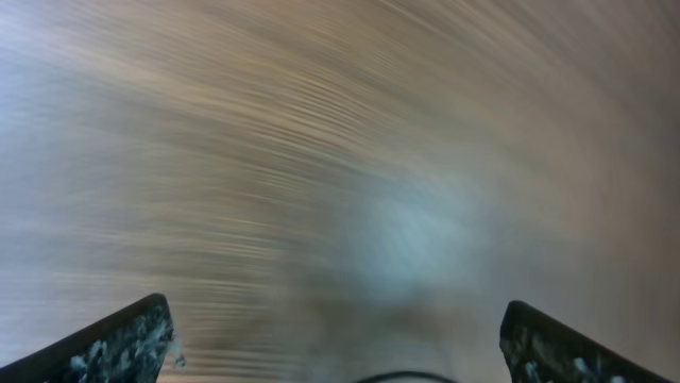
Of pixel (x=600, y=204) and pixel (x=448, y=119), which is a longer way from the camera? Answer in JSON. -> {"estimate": "pixel (x=600, y=204)"}
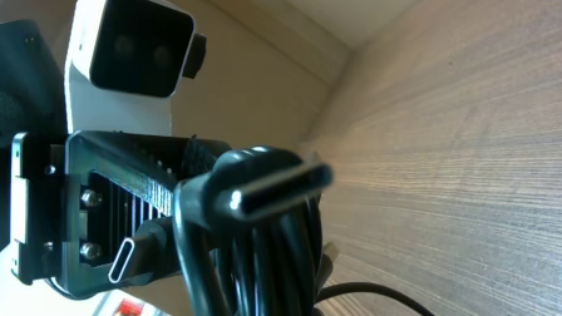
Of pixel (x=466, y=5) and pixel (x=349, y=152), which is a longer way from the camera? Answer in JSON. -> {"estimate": "pixel (x=349, y=152)"}
